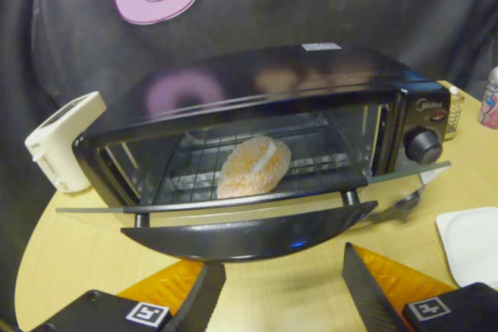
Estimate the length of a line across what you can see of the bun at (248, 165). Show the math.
True size ≈ 6.8 cm
Opposite edges: (220, 169), (291, 161)
Apparent size = √((291 - 220)² + (169 - 161)²) = 71 px
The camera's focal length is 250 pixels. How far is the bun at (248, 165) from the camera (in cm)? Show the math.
Depth = focal length × true size / apparent size = 250 × 6.8 / 71 = 23.9 cm
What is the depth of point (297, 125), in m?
0.39
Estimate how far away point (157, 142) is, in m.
0.27
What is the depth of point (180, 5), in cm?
47.2
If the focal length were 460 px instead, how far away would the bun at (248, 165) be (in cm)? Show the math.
Depth = focal length × true size / apparent size = 460 × 6.8 / 71 = 44.1 cm
